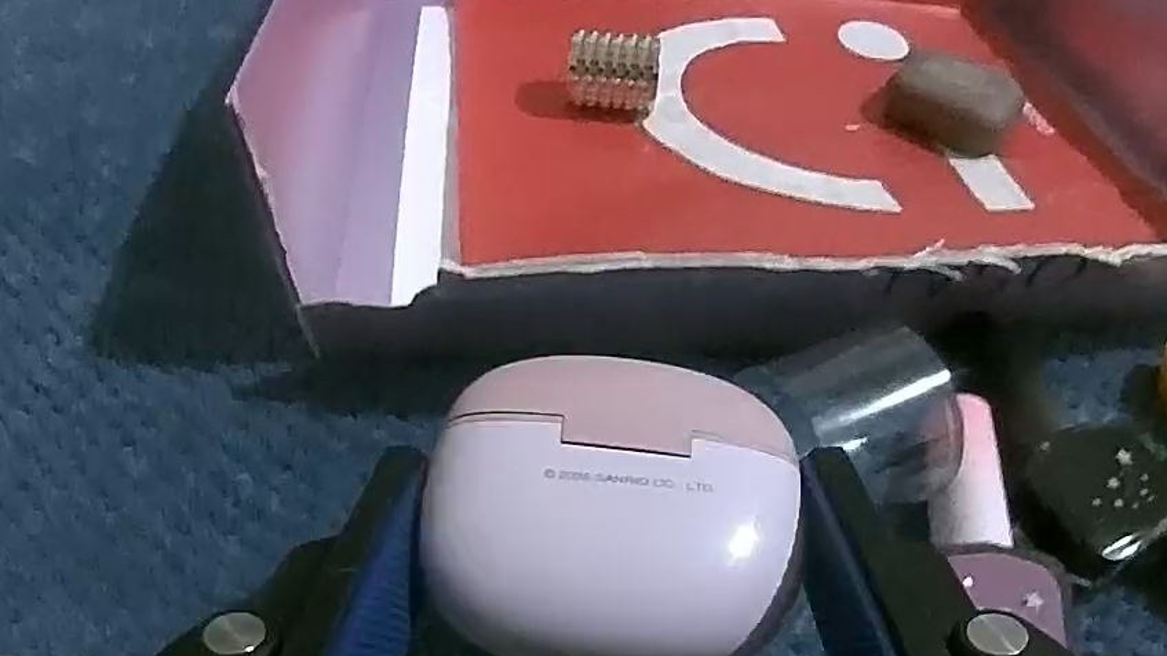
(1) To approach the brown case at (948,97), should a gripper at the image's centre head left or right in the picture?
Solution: right
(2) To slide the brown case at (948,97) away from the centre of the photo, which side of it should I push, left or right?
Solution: left
